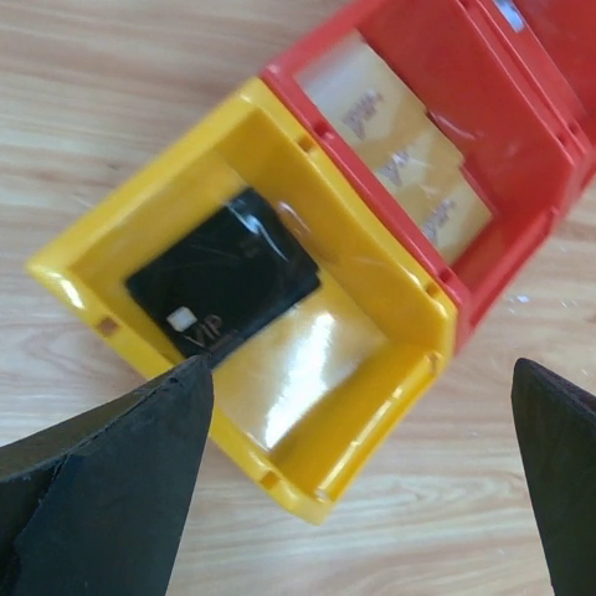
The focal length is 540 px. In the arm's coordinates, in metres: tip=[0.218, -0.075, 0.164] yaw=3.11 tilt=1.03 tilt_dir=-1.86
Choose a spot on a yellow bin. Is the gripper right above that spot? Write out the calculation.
Yellow bin: pixel (147, 174)
Spot straight below the gripper: (245, 355)
Error right in the image: about -0.056 m
Error up in the image: about 0.070 m
Image right, in the arm's axes = (cos(yaw), sin(yaw)) = (cos(3.11), sin(3.11)) = (-1.000, 0.032)
Image up, in the arm's axes = (-sin(yaw), cos(yaw)) = (-0.032, -1.000)
Move = error right * image right + error up * image up = -0.056 * (-1.000, 0.032) + 0.070 * (-0.032, -1.000) = (0.054, -0.072) m
New position = tip + move = (0.218, -0.075) + (0.054, -0.072) = (0.272, -0.147) m
Length of the move = sqrt(0.054^2 + (-0.072)^2) = 0.090 m
Lined up (within 0.02 m)? 0.090 >= 0.02, so no
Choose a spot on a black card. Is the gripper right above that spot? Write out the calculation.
Black card: pixel (221, 279)
Spot straight below the gripper: (245, 355)
Error right in the image: about -0.015 m
Error up in the image: about 0.040 m
Image right, in the arm's axes = (cos(yaw), sin(yaw)) = (cos(3.11), sin(3.11)) = (-1.000, 0.032)
Image up, in the arm's axes = (-sin(yaw), cos(yaw)) = (-0.032, -1.000)
Move = error right * image right + error up * image up = -0.015 * (-1.000, 0.032) + 0.040 * (-0.032, -1.000) = (0.014, -0.040) m
New position = tip + move = (0.218, -0.075) + (0.014, -0.040) = (0.232, -0.115) m
Length of the move = sqrt(0.014^2 + (-0.040)^2) = 0.042 m
Lined up (within 0.02 m)? 0.042 >= 0.02, so no
